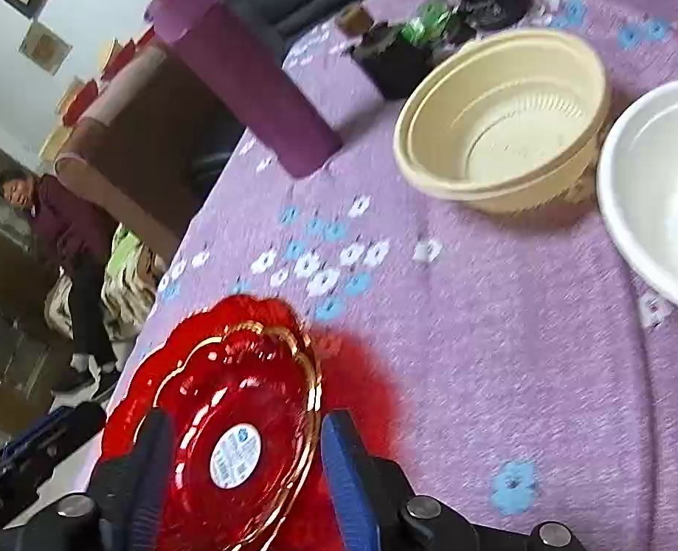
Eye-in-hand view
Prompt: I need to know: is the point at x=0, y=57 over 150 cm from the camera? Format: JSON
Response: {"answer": true}

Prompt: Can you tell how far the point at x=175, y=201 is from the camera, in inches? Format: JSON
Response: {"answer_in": 57.8}

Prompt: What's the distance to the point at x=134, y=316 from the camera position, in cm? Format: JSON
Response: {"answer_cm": 197.5}

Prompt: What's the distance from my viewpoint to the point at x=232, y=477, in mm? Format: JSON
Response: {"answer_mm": 258}

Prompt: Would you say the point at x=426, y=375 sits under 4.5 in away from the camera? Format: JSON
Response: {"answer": false}

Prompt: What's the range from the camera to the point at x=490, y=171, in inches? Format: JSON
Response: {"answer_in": 11.2}

